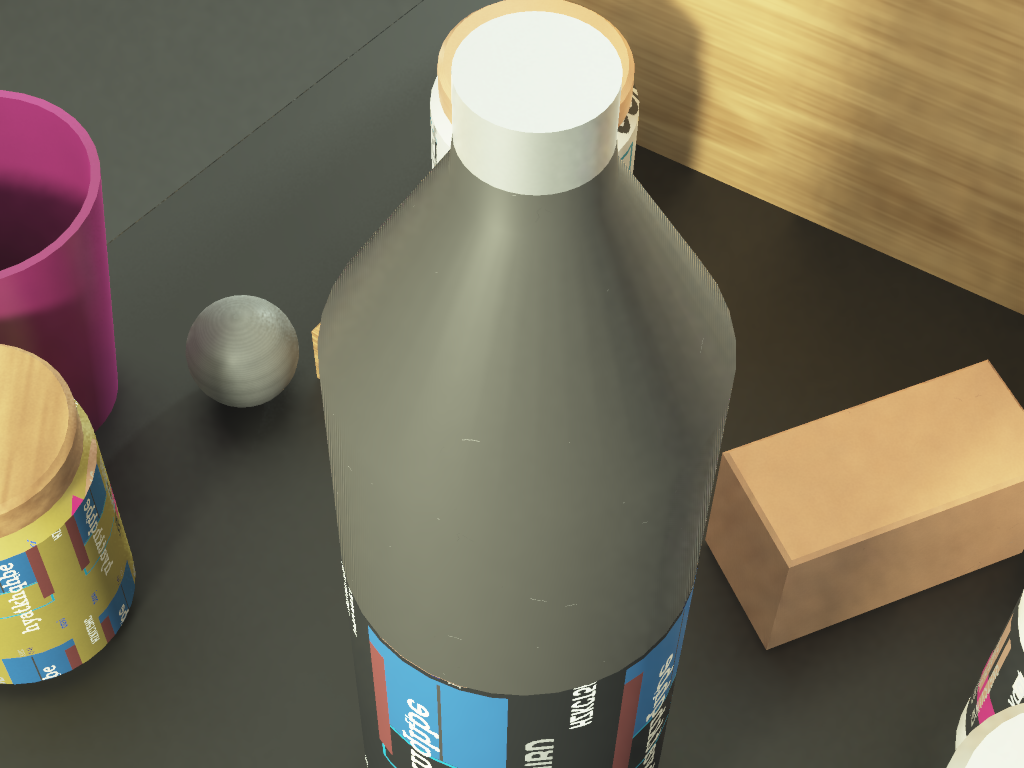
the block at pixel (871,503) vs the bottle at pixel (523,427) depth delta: 22 centimeters
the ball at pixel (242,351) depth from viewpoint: 62 centimeters
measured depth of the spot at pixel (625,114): 62 centimeters
